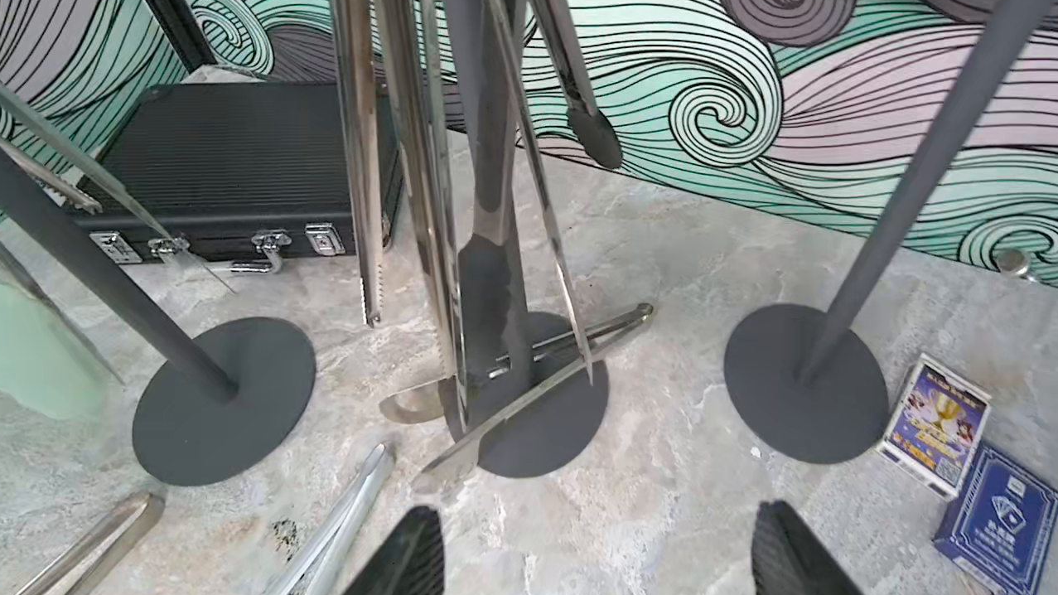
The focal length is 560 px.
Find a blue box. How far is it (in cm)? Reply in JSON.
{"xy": [995, 536], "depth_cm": 40.9}
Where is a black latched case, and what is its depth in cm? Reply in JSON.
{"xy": [227, 156], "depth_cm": 57.9}
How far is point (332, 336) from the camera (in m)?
0.514
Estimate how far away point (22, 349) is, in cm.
26.4
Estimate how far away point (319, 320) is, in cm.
52.4
